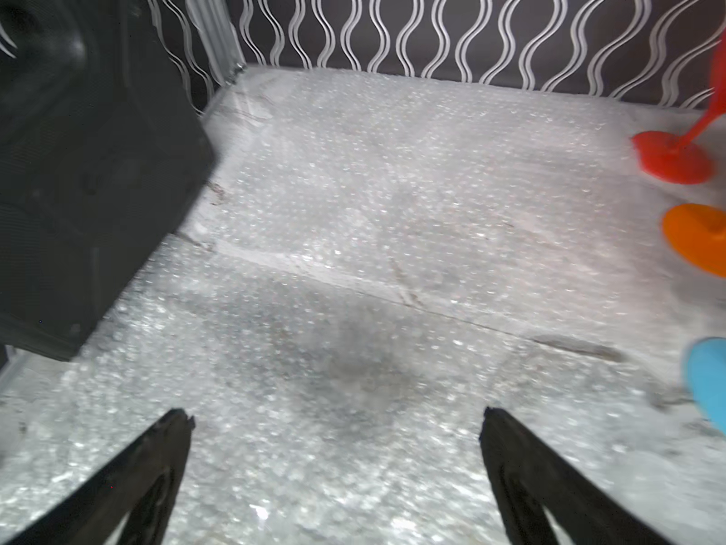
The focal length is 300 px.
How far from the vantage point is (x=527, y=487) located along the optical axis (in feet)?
0.270

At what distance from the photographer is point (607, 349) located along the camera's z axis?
0.814 feet

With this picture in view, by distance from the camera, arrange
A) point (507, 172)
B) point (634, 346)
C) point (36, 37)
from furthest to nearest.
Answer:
1. point (507, 172)
2. point (634, 346)
3. point (36, 37)

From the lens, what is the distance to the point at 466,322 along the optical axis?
10.14 inches

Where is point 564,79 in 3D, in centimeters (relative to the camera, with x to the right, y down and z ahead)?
(25.7, -23.3, 40.5)

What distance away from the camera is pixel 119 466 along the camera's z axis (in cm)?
6.9

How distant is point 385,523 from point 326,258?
0.188m

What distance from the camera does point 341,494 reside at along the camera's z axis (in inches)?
8.00

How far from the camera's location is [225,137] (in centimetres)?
37.0

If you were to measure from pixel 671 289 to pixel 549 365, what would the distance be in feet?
0.420

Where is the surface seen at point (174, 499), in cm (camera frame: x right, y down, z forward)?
(-5.6, 6.2, 8.7)

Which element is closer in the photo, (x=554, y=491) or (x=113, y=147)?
(x=554, y=491)

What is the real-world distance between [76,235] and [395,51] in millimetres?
438

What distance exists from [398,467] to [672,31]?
49.9 cm

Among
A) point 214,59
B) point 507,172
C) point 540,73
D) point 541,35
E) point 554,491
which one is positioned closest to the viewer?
point 554,491

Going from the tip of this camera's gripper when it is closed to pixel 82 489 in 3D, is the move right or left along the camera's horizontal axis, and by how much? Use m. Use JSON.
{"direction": "left", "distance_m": 0.053}

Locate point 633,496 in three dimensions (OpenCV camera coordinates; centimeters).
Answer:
(16.4, 12.8, 20.6)

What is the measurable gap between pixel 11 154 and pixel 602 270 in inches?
16.79

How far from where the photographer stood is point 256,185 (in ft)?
1.088

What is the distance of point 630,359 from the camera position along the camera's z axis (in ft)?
0.803

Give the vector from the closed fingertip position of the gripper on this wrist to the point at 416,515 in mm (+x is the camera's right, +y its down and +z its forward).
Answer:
(40, 94, 102)

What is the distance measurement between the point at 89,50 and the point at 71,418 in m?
0.253

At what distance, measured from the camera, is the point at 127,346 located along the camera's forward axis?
0.809 feet

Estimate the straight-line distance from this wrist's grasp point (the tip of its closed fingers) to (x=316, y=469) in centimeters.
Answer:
13.9

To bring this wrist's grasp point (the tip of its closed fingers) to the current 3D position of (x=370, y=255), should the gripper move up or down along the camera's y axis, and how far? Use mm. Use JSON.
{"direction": "up", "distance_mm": 63}

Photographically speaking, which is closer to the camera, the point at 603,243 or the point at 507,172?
the point at 603,243

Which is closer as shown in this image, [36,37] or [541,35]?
[36,37]
